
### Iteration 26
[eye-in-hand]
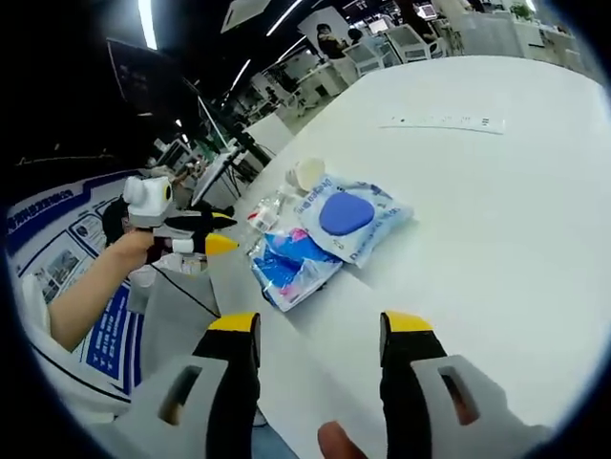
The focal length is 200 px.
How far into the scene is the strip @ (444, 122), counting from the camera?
About 30.3 centimetres.

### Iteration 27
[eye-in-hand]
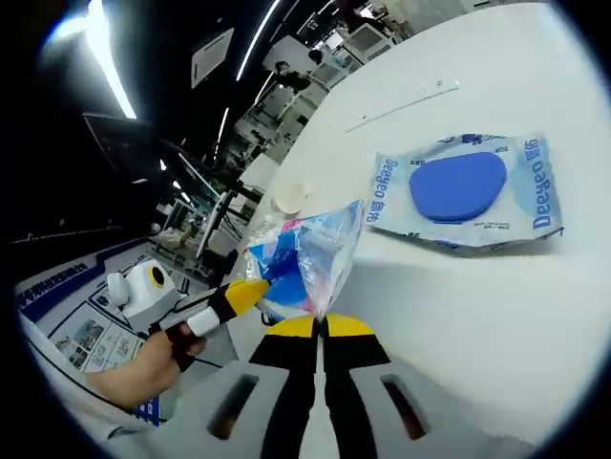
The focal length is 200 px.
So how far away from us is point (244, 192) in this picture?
About 88.3 centimetres from the camera.

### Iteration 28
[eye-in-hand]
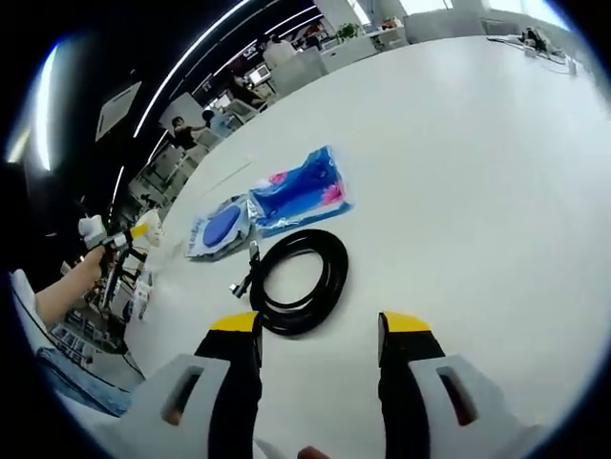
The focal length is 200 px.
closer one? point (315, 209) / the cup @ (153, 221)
Point (315, 209), by the look of it.
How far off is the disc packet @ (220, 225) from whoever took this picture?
Somewhere near 32.7 centimetres.
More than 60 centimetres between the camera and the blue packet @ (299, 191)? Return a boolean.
False
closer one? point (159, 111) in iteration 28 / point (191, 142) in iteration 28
Closer: point (191, 142) in iteration 28

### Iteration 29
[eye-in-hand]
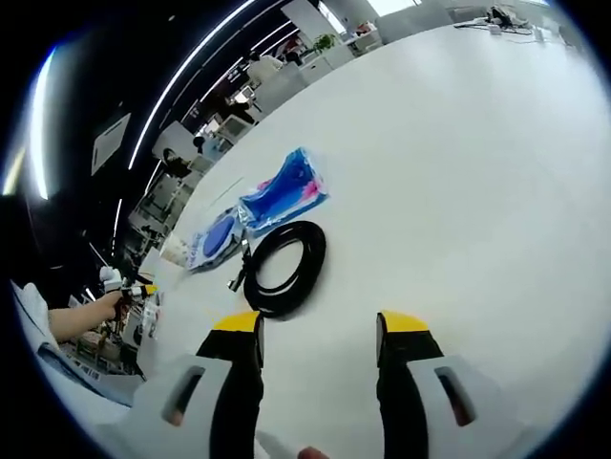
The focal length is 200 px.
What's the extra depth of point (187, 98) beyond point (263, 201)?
361.9 centimetres.
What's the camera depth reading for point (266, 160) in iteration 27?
221.5 centimetres or so.
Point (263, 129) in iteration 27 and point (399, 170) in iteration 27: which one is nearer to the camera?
Point (399, 170) in iteration 27 sits closer.
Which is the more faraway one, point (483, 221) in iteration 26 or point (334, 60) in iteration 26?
My answer is point (334, 60) in iteration 26.
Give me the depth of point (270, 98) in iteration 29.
The camera is 137.1 centimetres from point (270, 98) in iteration 29.
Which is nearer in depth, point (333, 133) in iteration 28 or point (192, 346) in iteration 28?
The nearer one is point (192, 346) in iteration 28.
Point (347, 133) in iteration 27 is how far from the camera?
The camera is 44.7 centimetres from point (347, 133) in iteration 27.
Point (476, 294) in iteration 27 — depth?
Looks like 10.7 centimetres.
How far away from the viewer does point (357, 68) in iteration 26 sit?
Close to 229.5 centimetres.
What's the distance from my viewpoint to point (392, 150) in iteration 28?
22.4 centimetres, roughly.
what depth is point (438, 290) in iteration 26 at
It's about 17.3 centimetres away.
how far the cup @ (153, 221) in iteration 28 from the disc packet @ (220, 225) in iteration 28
The distance is about 23.6 centimetres.
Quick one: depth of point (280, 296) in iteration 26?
Close to 24.3 centimetres.
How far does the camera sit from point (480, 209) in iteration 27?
About 12.2 centimetres from the camera.
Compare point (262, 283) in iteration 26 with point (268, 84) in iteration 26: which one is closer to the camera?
Point (262, 283) in iteration 26 is closest.
